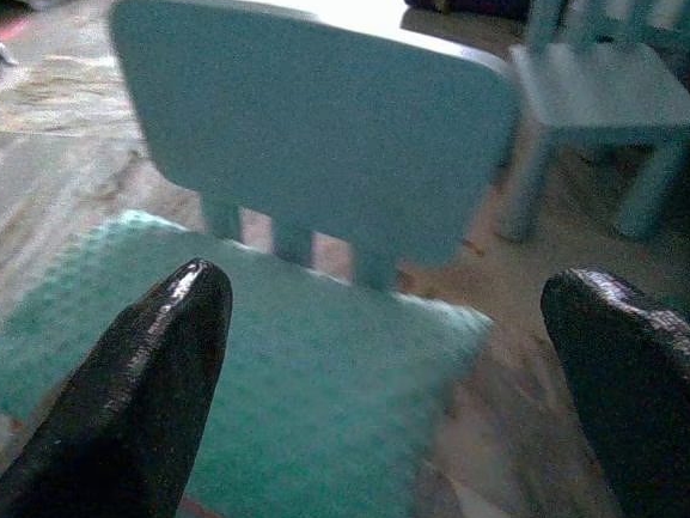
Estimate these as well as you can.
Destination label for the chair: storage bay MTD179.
what is distance of the point seen at (289, 375) to the camera
Report lengths in mm. Answer: Approximately 386 mm
Give me the depth of pixel (455, 72). Report lengths in mm. Answer: Approximately 330 mm
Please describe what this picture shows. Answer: The picture shows a small blue-green chair with a green cloth-like covering over its seat area, a similarly coloured piece of furniture behind it, and two dark gripper fingers in the foreground.
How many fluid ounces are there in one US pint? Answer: There are 16 US fluid ounces in one US pint.
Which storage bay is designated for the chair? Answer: The chair is designated for storage bay MTD179.
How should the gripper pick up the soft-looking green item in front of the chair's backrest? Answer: It should pinch an edge gently and lift slowly so that the item does not snag on the chair.
What depth would a depth sensor at the camera report for pixel (215, 335) in mm? Answer: Approximately 92 mm
Work out whether pixel (410, 247) or pixel (6, 292) is the more distant one. Answer: Pixel (6, 292)
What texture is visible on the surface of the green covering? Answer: The surface has a pattern of small raised bumps.
